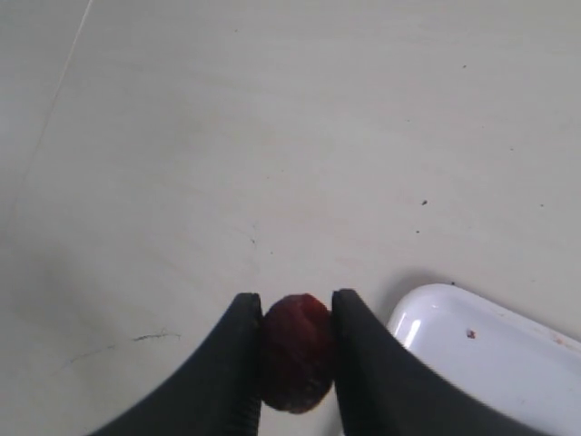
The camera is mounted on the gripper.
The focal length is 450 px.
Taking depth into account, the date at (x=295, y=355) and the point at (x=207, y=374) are 2.9 centimetres apart.
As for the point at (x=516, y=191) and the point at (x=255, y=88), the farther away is the point at (x=255, y=88).
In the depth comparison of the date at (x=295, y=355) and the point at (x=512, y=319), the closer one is the date at (x=295, y=355).
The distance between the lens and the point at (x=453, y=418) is 6.3 centimetres.
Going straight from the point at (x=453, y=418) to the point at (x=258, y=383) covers 5.4 centimetres.
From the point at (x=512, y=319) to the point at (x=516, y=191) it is 7.4 centimetres.
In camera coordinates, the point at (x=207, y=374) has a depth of 7.9 centimetres.
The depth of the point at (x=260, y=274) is 36.1 centimetres.
